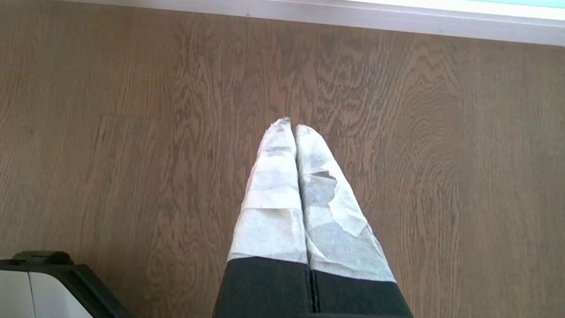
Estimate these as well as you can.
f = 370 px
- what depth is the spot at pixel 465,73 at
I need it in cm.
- It's roughly 70.0 cm from the lens.
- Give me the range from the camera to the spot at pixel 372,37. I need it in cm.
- Close to 70.0 cm.
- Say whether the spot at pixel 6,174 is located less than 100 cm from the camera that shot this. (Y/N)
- Y
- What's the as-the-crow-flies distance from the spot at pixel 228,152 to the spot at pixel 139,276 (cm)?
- Approximately 25.2 cm.
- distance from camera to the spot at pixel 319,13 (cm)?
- The camera is 67.7 cm from the spot at pixel 319,13.
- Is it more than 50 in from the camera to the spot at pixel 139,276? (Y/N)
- N
